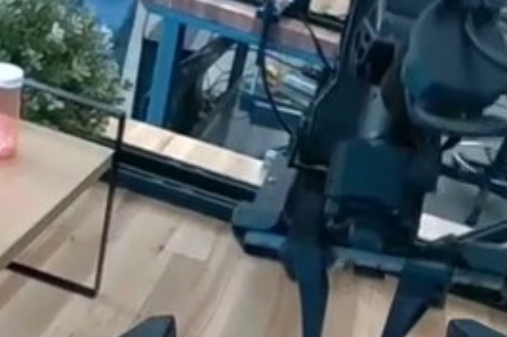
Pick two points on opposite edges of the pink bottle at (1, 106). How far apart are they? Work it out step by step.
True size ≈ 6.3 cm
Endpoints: (1, 63), (1, 157)
Size in the image = 157 − 63 = 94 px
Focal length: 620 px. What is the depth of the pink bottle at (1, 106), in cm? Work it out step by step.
Distance = focal length × true size / size in the image = 620 × 6.3 / 94 = 41.6 cm
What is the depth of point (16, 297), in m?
0.531
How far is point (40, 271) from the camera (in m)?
0.567
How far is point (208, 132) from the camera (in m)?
2.543
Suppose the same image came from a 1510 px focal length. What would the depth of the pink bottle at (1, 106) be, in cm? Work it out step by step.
Distance = focal length × true size / size in the image = 1510 × 6.3 / 94 = 101.2 cm
